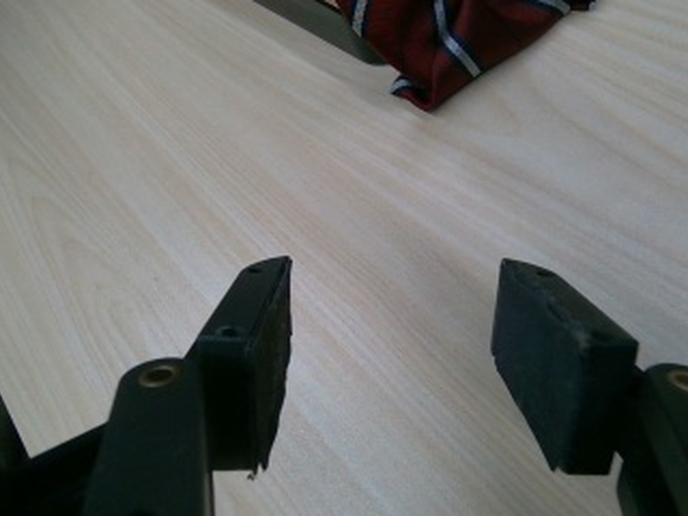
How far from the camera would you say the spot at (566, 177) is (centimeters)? around 16.4 centimeters
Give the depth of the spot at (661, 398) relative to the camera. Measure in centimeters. around 6.2 centimeters
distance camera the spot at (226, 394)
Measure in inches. around 2.9 inches
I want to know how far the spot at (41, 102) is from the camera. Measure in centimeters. around 28.2 centimeters
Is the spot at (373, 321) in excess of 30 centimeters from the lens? no
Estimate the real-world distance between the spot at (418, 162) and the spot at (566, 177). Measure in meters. around 0.054 meters
